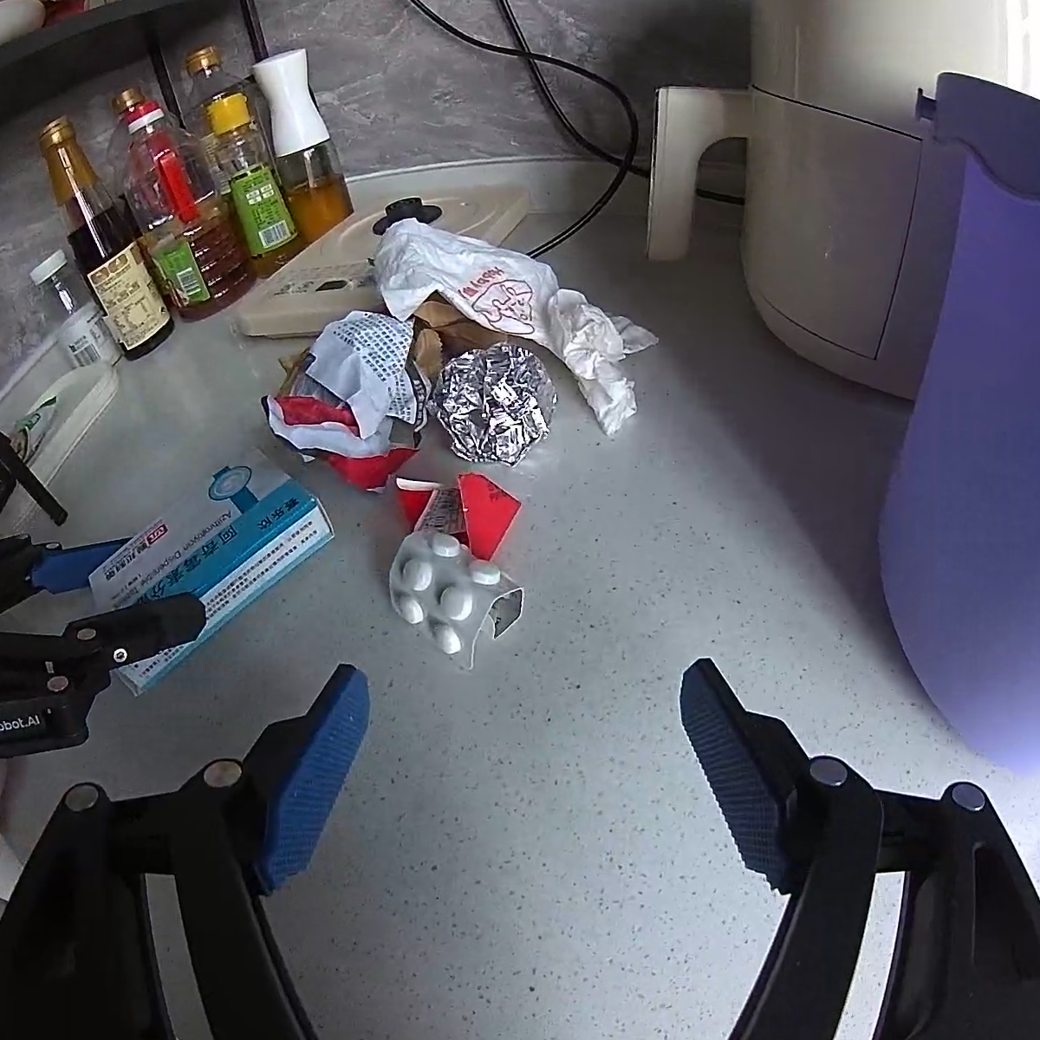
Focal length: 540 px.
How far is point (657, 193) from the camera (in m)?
0.249
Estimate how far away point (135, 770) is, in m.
0.152
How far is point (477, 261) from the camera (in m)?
0.227
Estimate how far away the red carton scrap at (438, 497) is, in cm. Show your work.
Physical size ≈ 4.4 cm
Edges: (396, 480), (508, 527)
Size in pixels = √((508 − 396)² + (527 − 480)²) = 121 px
Distance = focal length × physical size / size in pixels = 540 × 4.4 / 121 = 19.6 cm
